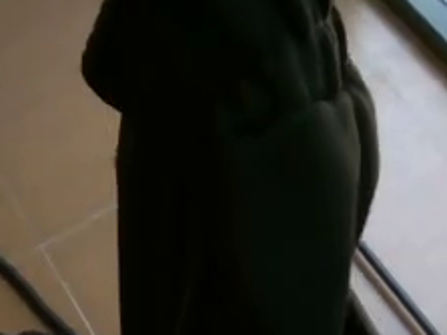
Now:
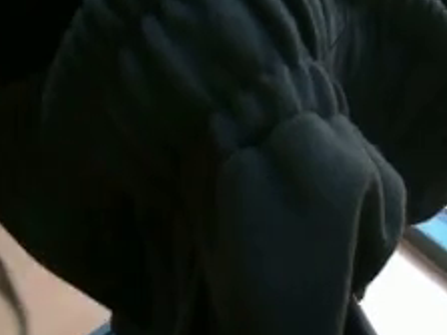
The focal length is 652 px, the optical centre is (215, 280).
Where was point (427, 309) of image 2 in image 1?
out of view
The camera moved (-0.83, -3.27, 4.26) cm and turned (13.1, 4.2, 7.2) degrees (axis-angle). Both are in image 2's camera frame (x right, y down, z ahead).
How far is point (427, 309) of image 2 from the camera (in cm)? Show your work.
Same point in image 1: out of view, so can't triangulate
Depth by eye ≈ 131.2 cm
